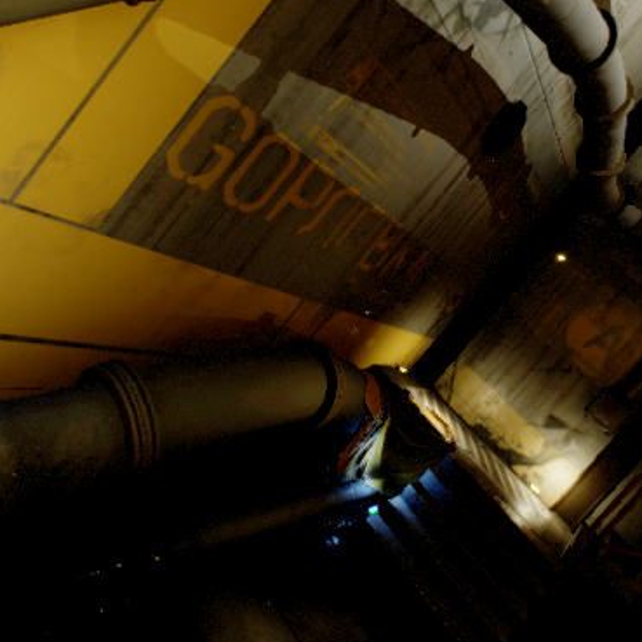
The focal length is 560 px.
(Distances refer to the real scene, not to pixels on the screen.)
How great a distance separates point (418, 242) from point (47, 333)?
4862mm

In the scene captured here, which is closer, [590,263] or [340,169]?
[340,169]

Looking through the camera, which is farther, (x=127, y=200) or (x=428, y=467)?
(x=428, y=467)

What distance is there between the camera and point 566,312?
10.2 meters

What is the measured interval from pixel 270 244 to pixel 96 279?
1.73 meters

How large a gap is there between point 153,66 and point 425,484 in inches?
262

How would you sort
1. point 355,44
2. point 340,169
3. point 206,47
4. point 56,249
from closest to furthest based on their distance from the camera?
point 206,47
point 56,249
point 355,44
point 340,169

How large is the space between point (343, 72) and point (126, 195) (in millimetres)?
2095

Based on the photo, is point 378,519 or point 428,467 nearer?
point 378,519

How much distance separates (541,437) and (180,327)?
7.28m

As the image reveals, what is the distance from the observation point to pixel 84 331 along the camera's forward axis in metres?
4.91

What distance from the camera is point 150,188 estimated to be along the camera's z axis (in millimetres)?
4254

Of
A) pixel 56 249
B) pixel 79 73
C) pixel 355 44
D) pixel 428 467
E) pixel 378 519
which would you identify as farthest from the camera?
pixel 428 467

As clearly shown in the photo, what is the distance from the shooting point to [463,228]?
8.43 meters

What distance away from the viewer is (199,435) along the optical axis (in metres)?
4.66

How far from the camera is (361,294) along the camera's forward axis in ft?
25.3

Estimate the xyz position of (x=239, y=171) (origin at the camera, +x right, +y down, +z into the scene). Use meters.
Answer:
(-0.69, -1.30, 4.68)

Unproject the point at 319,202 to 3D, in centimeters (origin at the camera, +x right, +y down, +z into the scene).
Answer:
(-1, -125, 568)

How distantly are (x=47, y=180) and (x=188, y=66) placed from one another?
1198 millimetres

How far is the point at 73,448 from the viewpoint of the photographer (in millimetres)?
3933

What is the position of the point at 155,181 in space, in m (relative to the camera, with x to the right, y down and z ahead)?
(-1.25, -1.08, 4.23)

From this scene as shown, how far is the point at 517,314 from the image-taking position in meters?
10.6

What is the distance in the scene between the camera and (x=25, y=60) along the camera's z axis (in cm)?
308
